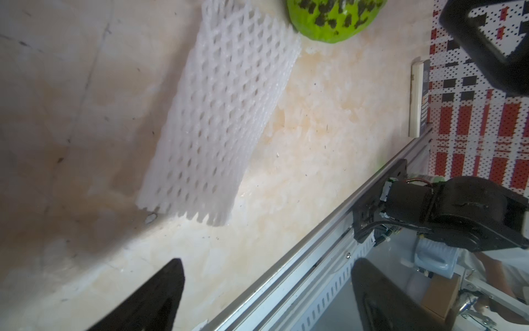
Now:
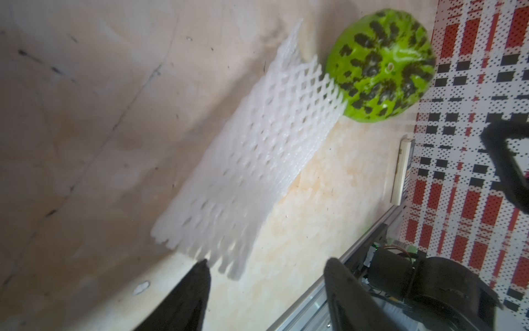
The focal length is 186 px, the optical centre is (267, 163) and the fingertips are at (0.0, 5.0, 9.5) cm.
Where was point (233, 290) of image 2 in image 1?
[237, 222]
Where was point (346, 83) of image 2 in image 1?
[303, 0]
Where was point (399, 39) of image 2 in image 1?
out of view
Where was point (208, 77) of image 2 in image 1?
[158, 27]
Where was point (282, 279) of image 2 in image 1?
[286, 214]
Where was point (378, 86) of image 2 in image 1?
out of view
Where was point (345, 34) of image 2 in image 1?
out of view
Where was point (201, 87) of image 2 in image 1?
[154, 38]
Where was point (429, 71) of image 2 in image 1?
out of view
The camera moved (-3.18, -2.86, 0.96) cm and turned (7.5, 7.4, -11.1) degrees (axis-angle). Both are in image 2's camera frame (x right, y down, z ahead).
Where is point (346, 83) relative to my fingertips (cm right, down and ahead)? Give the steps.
Match in image 1: (303, 0)
Lens distortion: small
Without the rotation = (303, 0) rotated by (-7.5, -7.4, 11.1) degrees = (301, 48)
Parallax in x = 301 − 346 = -45 px
Pixels from centre = 301 − 267 = 34 px
Depth = (focal length × move right − pixels from centre × move ahead) / parallax = (186 × (-3.18) − 34 × 0.96) / (-45) = (-591.48 − 32.64) / (-45) = -624.12 / (-45) = 13.9 cm
Right of the camera ≈ 5.9 cm
Down from the camera ≈ -5.6 cm
From the fingertips = (right, down, depth) − fingertips = (5.9, -5.6, 13.9) − (0.0, 5.0, 9.5) = (5.9, -10.6, 4.4) cm
Between the fingers? no
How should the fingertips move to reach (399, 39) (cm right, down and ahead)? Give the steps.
Match in image 1: out of view, so can't triangulate
Estimated depth ≈ 12.2 cm
Right of the camera ≈ 8.7 cm
Down from the camera ≈ -7.6 cm
From the fingertips = (right, down, depth) − fingertips = (8.7, -7.6, 12.2) − (0.0, 5.0, 9.5) = (8.7, -12.6, 2.7) cm
Between the fingers? no
